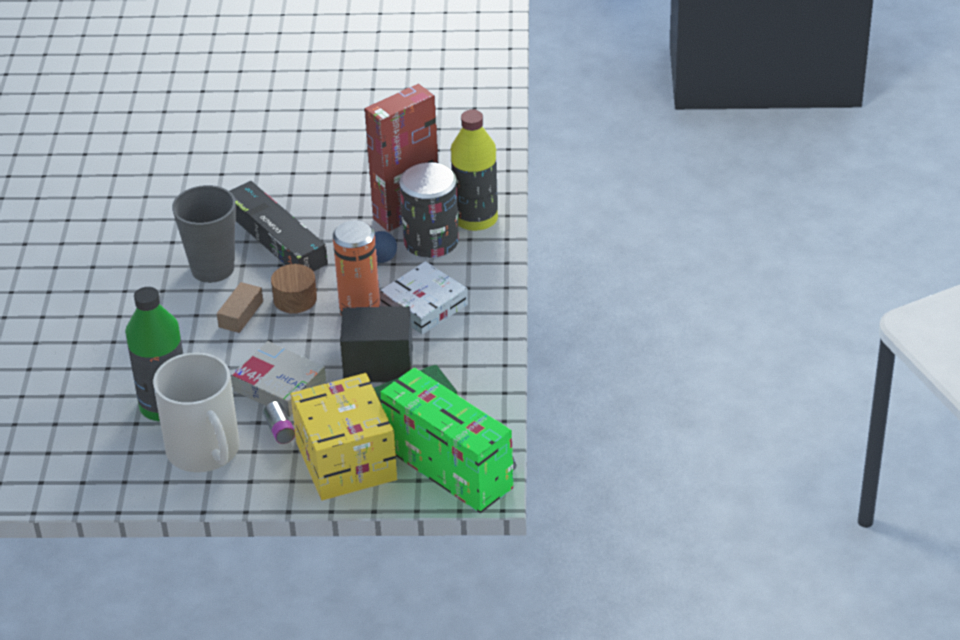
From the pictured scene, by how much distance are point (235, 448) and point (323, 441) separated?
0.153m

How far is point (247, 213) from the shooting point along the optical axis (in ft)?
9.566

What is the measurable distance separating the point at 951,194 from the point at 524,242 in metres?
1.770

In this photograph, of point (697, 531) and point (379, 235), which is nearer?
point (379, 235)

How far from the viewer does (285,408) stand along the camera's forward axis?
2660 mm

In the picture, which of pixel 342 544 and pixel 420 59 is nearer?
pixel 420 59

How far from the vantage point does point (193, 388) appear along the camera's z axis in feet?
8.615

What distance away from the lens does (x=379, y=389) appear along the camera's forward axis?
2.664 metres

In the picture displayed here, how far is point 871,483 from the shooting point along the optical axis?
12.016 ft

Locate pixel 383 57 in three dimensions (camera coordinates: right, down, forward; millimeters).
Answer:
(-145, -394, 3248)

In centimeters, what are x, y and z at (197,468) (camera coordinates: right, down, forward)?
(-33.9, 17.8, 259.4)

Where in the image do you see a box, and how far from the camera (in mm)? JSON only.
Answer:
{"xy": [276, 376], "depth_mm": 2682}

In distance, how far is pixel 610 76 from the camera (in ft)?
15.654

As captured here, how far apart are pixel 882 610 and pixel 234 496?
1432 millimetres

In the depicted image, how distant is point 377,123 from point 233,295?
0.292m

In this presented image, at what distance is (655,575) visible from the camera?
3.666 meters

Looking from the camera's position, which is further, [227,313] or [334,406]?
[227,313]

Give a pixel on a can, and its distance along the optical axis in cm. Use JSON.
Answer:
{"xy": [356, 265], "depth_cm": 272.5}

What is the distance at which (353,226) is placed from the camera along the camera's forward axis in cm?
273.1
